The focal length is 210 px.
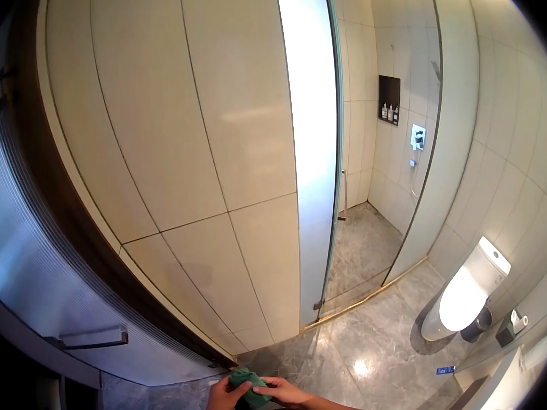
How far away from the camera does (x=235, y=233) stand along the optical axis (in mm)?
607

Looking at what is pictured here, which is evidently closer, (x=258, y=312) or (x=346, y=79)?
(x=258, y=312)

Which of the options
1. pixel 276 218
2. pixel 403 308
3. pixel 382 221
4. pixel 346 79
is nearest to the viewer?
pixel 276 218

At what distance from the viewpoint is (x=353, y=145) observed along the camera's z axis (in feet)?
6.45

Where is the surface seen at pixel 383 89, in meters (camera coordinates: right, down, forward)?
(1.079, -1.123, 1.611)

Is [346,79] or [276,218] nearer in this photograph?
[276,218]

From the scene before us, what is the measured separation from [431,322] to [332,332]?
2.651 ft

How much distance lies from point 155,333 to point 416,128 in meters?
2.20

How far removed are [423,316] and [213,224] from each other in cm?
177.4

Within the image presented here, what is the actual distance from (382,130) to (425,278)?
4.973 ft

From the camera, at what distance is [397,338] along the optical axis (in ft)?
3.75

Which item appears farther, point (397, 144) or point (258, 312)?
point (397, 144)

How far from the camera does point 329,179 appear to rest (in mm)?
681

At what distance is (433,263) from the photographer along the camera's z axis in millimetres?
1515

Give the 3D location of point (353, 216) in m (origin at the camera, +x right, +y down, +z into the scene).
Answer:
(0.908, 0.129, 2.279)

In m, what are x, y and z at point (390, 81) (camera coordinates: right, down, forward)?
(1.103, -1.148, 1.483)

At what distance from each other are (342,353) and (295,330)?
16.04 inches

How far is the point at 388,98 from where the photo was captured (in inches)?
63.45

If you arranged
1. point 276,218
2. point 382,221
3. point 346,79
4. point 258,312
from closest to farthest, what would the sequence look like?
point 276,218 → point 258,312 → point 346,79 → point 382,221

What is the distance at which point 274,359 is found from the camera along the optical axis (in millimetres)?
1221

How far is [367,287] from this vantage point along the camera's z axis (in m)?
1.56

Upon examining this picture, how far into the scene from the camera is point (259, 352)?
126.7cm

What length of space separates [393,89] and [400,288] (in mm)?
1797
